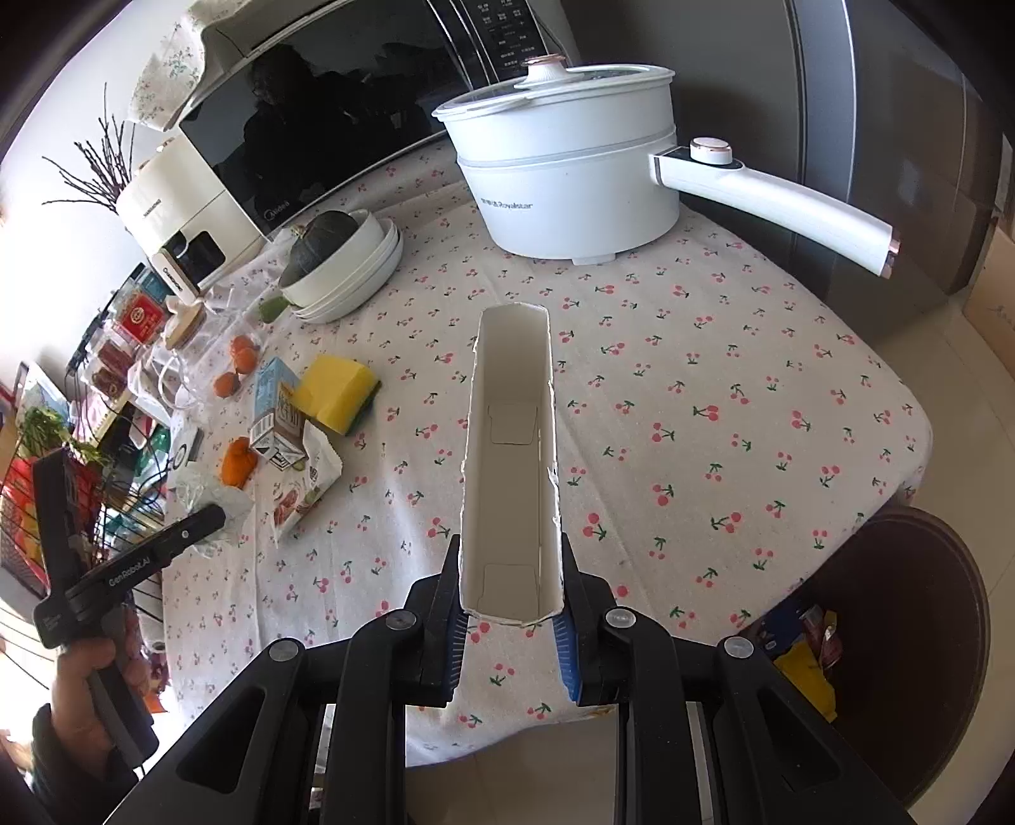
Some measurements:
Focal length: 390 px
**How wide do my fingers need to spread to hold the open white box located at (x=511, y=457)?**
0.9 inches

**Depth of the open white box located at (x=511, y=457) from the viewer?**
3.8 inches

